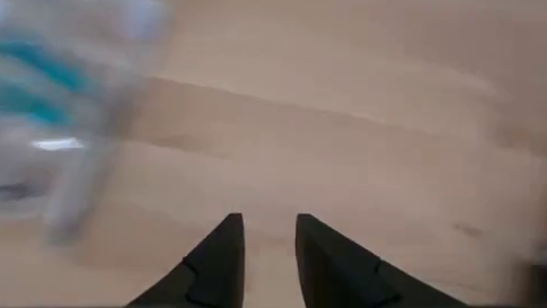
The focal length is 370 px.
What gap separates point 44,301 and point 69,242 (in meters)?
0.044

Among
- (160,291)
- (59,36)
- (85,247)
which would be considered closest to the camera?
(160,291)

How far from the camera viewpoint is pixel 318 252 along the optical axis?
85 mm

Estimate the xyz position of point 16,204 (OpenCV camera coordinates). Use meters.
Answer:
(-0.187, 0.037, 0.248)

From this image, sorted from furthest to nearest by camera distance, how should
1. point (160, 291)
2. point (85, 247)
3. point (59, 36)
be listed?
1. point (59, 36)
2. point (85, 247)
3. point (160, 291)

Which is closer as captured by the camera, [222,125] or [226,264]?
[226,264]

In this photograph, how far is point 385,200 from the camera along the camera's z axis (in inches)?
9.82

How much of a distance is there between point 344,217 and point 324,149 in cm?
4.7

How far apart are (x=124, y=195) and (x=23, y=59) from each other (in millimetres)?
137

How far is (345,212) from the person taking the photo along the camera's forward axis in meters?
0.248

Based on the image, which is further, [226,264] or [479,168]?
[479,168]

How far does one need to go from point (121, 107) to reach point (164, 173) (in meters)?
0.059

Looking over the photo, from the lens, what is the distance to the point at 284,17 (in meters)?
0.273

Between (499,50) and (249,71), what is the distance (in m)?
0.172

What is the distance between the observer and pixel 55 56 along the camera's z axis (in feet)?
0.879

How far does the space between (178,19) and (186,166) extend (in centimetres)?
11.2

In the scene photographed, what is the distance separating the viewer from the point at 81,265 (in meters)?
0.241

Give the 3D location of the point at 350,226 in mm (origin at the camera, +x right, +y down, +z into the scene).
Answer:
(50, 48, 246)

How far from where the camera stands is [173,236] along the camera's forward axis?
0.244m

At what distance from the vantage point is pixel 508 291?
239 millimetres

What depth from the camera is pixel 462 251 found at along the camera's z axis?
244 millimetres

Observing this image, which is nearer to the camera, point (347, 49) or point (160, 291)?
point (160, 291)

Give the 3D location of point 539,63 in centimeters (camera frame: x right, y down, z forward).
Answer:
(17.9, -6.1, 26.6)
